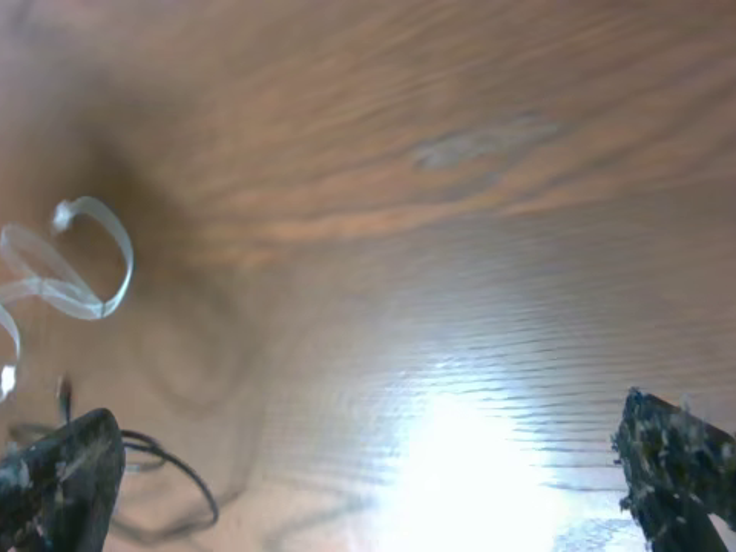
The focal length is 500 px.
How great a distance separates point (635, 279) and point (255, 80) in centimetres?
26.8

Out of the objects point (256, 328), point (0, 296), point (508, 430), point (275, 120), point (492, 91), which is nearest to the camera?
point (492, 91)

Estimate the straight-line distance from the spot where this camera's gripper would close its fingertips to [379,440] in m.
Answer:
0.254

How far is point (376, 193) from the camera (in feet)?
1.034

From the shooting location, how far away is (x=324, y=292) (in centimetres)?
34.0

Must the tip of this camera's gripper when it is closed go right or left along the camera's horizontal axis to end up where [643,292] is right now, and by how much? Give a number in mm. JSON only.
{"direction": "right", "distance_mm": 146}

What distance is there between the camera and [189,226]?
381 millimetres

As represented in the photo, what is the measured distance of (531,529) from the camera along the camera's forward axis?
301 mm

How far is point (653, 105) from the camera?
0.249 m

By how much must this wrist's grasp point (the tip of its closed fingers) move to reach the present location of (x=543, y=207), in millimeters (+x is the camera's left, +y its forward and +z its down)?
(-99, 181, -72)

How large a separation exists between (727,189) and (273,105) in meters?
0.266

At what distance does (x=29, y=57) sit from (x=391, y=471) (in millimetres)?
465

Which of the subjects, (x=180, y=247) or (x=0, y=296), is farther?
(x=0, y=296)

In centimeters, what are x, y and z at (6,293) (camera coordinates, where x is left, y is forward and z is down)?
(36.6, 49.1, 1.8)

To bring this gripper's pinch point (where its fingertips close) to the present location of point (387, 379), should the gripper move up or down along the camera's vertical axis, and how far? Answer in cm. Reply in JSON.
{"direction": "down", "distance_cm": 3.4}

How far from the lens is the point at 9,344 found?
0.501 m

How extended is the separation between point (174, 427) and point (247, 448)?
0.077m

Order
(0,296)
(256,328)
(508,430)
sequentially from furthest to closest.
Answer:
(0,296) → (256,328) → (508,430)

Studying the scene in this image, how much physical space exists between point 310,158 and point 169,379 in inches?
8.81

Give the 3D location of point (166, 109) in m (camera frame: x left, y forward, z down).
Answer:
(0.154, 0.375, -0.127)

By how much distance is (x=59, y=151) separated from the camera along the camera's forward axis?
16.97 inches

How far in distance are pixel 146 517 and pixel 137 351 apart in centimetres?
15.7

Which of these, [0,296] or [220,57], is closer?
[220,57]

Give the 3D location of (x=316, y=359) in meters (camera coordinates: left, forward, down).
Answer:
(0.036, 0.349, 0.059)

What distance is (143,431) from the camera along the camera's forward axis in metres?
0.433

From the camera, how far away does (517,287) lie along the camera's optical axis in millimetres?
287

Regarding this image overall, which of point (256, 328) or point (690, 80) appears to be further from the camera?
point (256, 328)
